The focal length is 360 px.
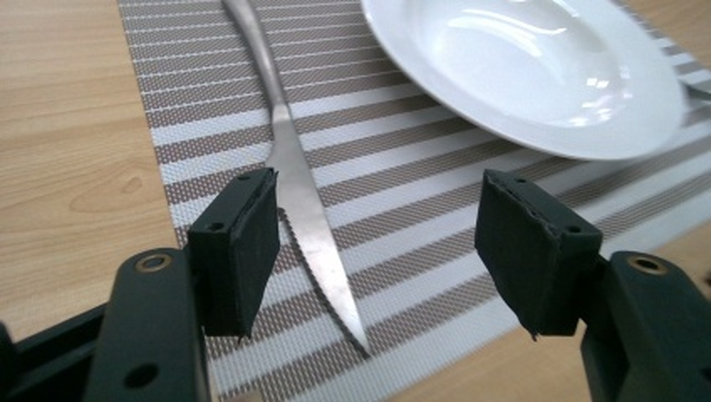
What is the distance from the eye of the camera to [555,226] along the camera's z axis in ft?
0.245

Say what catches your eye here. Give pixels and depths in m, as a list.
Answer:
- steel knife [306, 201]: 0.169 m
- striped placemat [403, 176]: 0.190 m
- white plate [518, 67]: 0.253 m

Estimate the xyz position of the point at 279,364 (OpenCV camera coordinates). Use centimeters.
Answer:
(-2.7, 6.0, 13.3)

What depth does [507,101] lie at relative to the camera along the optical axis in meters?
0.231

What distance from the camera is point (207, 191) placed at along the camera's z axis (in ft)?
0.536

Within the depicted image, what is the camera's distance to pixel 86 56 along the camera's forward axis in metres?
0.191

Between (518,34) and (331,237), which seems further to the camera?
(518,34)

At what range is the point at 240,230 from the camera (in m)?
0.076

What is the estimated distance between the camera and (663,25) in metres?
0.353

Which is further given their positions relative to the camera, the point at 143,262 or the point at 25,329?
the point at 25,329

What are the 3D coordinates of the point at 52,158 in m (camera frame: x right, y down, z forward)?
(-0.132, -0.018, 0.158)

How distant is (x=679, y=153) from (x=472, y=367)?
228mm

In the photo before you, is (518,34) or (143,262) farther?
(518,34)

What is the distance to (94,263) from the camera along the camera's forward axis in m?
0.139

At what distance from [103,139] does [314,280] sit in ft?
0.388

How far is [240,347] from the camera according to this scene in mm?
133

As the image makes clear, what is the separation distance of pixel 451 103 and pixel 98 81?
0.586ft

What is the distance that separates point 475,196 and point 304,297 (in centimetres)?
10.5
